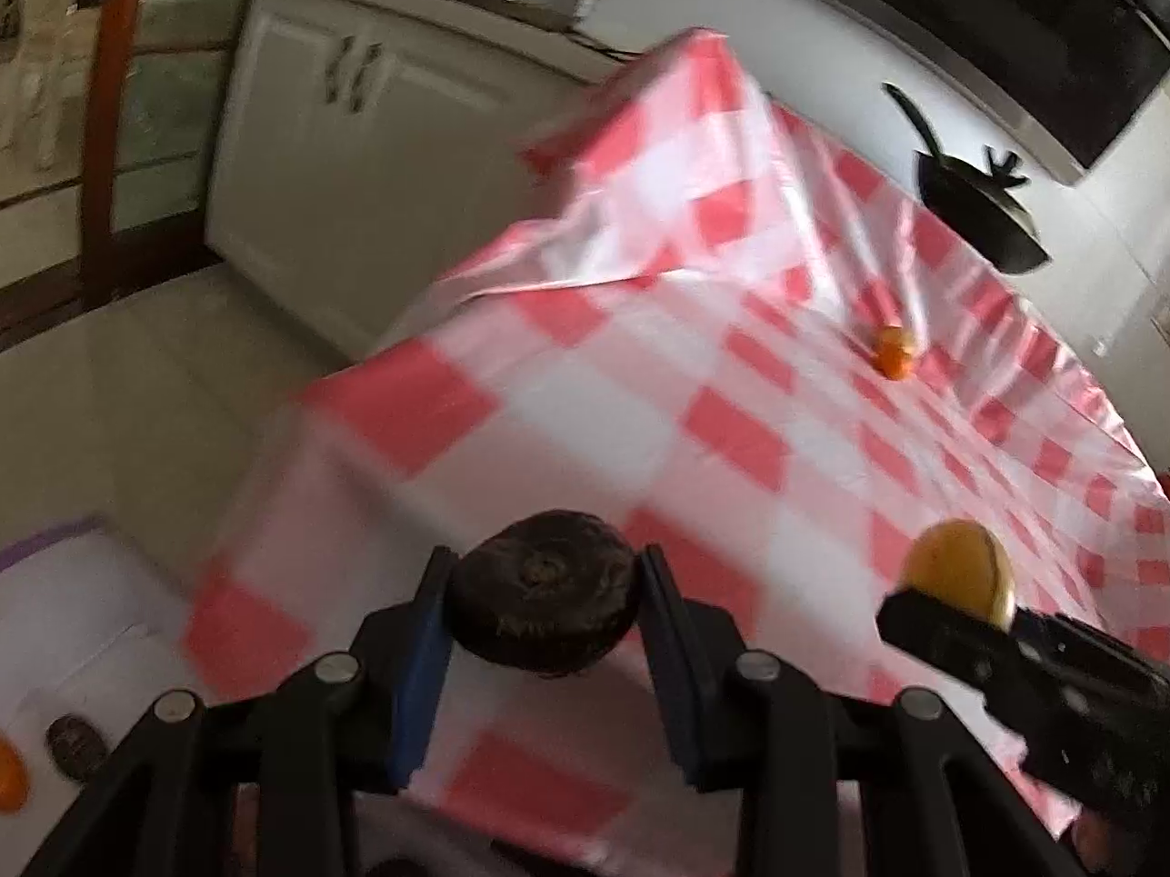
**If you cut the photo in half but wanted to keep the long handle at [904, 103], which half would you keep, right or left?**
Right.

**Is it wrong to say the dark brown fruit at [540, 595] isn't to the left of the long handle?**
Yes.

**Starting at the camera, which would the arm touch after the longer straight move, the long handle or the dark brown fruit at [540, 595]?**
The long handle.

